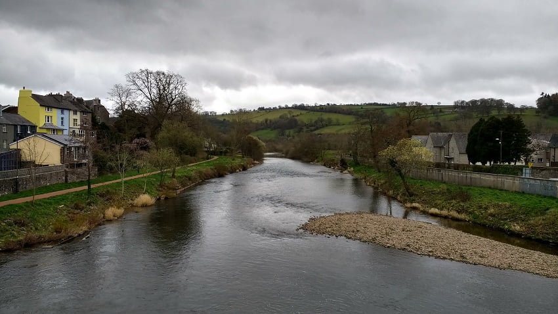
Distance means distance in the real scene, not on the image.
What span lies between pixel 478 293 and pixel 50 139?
39834mm

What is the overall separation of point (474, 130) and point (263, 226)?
40.6 m

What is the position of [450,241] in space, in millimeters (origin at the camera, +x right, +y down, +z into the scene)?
(9661, 4766, 20469)

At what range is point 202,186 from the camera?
150 ft

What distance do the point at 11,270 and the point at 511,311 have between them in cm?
1973

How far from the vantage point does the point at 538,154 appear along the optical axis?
58.8 m

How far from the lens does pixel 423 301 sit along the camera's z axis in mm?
13406

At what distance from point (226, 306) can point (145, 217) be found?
1568 cm

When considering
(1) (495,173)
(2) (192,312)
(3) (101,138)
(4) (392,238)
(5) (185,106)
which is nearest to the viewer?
(2) (192,312)

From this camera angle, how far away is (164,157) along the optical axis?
38062 millimetres

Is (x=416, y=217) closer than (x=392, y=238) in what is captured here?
No

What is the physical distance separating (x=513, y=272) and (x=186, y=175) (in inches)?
1512

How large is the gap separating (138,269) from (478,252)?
16785mm

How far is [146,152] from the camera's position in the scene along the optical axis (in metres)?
46.0

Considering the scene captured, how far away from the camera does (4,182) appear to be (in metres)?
24.4

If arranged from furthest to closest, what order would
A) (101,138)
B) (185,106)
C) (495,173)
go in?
(185,106), (101,138), (495,173)

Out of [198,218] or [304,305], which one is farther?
[198,218]

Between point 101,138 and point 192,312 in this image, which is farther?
point 101,138

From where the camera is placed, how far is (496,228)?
955 inches

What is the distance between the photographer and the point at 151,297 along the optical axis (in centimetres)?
1349

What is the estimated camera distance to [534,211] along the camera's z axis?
2375 centimetres

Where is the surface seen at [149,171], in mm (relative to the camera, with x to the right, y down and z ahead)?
(-16639, 1811, 46500)

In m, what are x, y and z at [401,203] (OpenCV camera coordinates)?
(11.79, 4.46, 34.91)
